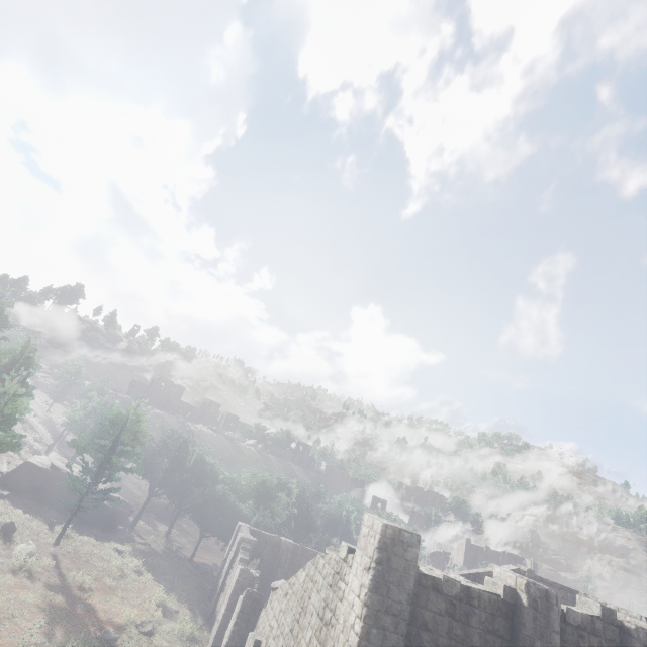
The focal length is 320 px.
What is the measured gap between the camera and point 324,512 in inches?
2318

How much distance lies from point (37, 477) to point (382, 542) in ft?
119

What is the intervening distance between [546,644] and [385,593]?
17.3ft

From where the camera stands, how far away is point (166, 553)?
36219mm

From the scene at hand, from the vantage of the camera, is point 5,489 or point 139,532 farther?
point 139,532

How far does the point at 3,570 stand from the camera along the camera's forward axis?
19734 millimetres

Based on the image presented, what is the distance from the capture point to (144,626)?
71.1ft

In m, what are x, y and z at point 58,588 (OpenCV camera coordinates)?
(-17.16, 17.16, 20.92)

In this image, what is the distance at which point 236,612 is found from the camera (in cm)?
1970

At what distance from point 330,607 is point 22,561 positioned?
23016 mm

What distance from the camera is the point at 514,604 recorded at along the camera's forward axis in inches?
388

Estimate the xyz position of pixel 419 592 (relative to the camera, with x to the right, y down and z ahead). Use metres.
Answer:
(2.75, 7.76, 9.31)

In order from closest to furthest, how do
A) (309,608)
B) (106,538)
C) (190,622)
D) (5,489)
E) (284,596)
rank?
(309,608)
(284,596)
(190,622)
(5,489)
(106,538)

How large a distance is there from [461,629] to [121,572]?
28.4m

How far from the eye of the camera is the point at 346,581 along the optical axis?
1037cm

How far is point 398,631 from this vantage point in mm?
8500

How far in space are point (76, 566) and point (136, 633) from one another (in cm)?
713

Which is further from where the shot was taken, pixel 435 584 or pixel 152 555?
pixel 152 555

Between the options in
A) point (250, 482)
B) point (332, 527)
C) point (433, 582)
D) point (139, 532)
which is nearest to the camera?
point (433, 582)

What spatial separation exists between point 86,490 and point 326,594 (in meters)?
23.6

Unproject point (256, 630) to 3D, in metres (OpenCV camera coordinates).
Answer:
(-3.35, 15.31, 16.14)

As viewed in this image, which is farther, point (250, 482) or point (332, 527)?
point (332, 527)

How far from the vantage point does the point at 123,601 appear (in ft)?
76.8
